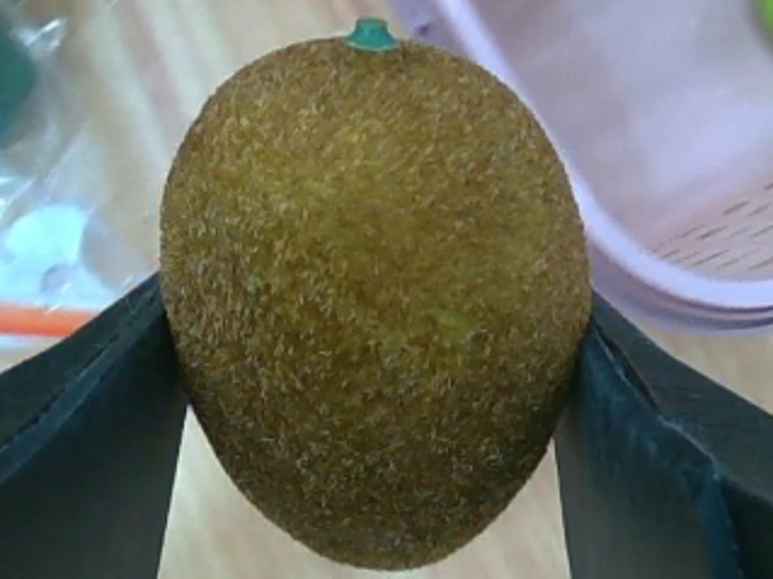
Operator: Confirm or deny: the fuzzy brown kiwi is wider than 6.9 centimetres. True or false?
Robot: False
Operator: The fuzzy brown kiwi is how far from the camera in cm?
Robot: 10.4 centimetres
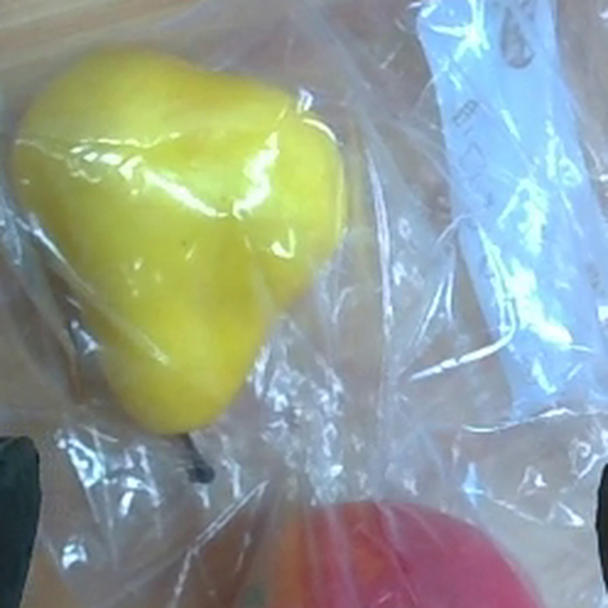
Operator: Confirm or deny: the yellow fruit is wider than 3.1 centimetres. True or false?
Robot: True
Operator: The yellow fruit is how far from the camera in cm?
Robot: 19.9 centimetres
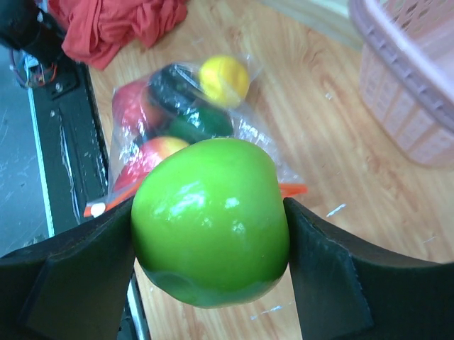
Operator: Confirm or deny: the apple is wider than 3 centimetres. True or false?
Robot: True
Operator: The apple is how far from the camera in cm?
Robot: 10.0 centimetres
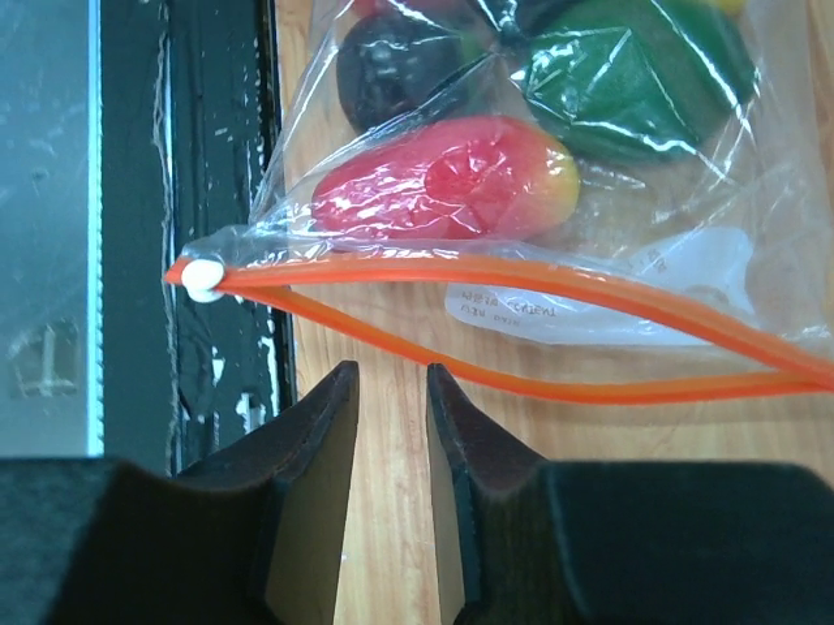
Operator: The zip strip is how far from the camera in cm?
Robot: 23.4 centimetres
